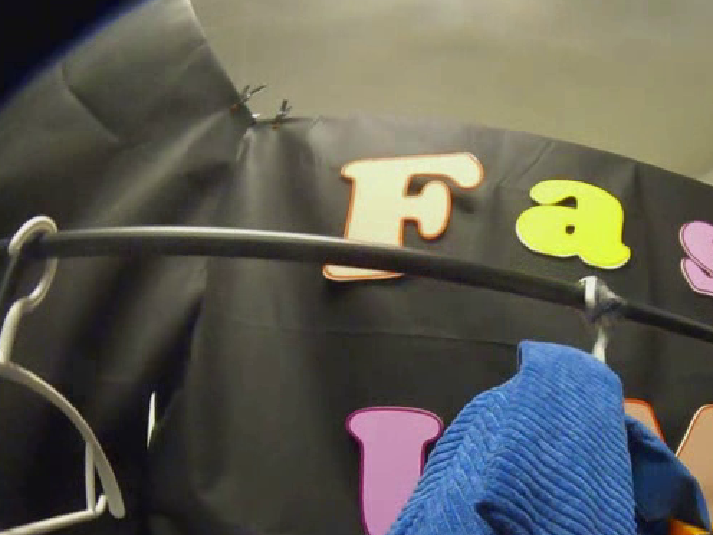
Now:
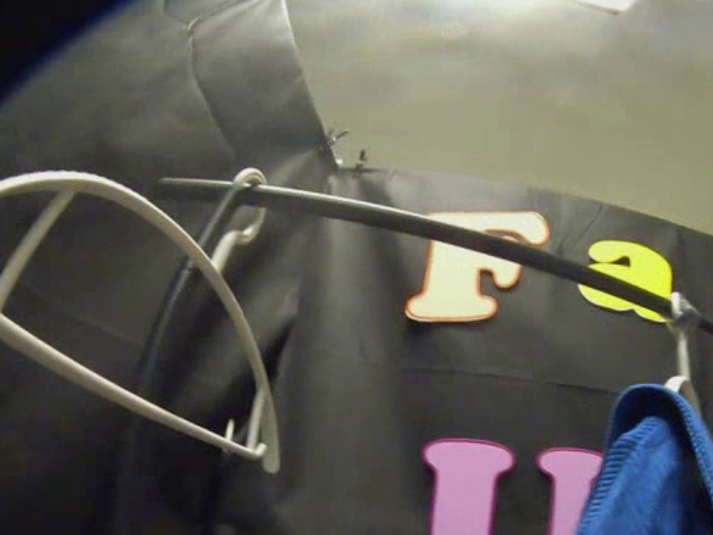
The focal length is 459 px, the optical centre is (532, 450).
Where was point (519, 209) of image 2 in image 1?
[452, 150]
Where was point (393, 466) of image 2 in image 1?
[317, 440]
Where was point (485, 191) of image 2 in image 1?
[416, 133]
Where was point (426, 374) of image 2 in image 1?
[347, 338]
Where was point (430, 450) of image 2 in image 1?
[354, 421]
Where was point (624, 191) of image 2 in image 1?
[574, 123]
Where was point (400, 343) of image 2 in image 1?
[318, 304]
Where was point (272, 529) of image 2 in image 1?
[203, 517]
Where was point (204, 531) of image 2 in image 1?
[140, 525]
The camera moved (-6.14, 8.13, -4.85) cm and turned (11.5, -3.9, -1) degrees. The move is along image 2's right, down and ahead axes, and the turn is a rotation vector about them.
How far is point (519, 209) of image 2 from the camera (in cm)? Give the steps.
Match in image 1: (452, 150)
Lens distortion: too large to triangulate
Depth ≈ 86.3 cm
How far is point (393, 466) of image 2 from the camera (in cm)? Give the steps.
Match in image 1: (317, 440)
Lens distortion: too large to triangulate
Depth ≈ 67.8 cm
